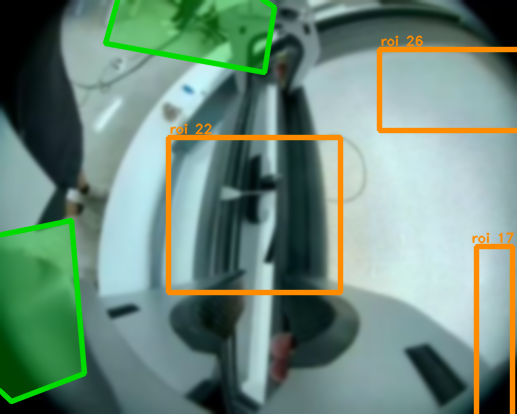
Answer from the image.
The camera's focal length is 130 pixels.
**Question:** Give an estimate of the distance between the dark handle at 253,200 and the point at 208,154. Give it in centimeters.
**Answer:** 51.2 cm

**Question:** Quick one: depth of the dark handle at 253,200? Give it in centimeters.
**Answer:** 19.1 cm

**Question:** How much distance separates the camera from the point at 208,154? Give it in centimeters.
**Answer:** 57.3 cm

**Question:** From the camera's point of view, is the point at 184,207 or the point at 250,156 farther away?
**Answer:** The point at 184,207

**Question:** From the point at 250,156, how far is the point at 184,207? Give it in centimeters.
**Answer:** 52.0 cm

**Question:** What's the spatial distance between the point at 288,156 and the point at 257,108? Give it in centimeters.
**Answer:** 22.5 cm

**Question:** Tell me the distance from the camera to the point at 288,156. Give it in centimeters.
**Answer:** 12.7 cm

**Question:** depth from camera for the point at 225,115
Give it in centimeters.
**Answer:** 30.2 cm

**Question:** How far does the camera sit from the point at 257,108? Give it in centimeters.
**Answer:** 25.6 cm

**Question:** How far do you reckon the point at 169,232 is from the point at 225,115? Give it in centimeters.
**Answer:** 67.0 cm

